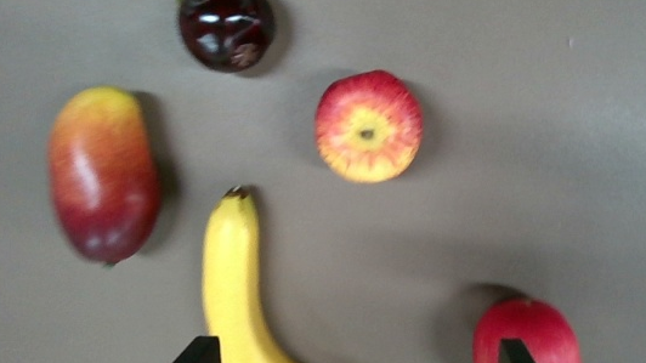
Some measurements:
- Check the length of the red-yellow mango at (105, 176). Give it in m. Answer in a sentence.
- The physical length of the red-yellow mango at (105, 176) comes to roughly 0.112m.
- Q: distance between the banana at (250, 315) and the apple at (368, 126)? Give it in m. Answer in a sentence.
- The distance from the banana at (250, 315) to the apple at (368, 126) is 0.167m.
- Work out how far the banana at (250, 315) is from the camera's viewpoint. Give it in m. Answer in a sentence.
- The banana at (250, 315) is at a depth of 0.341m.
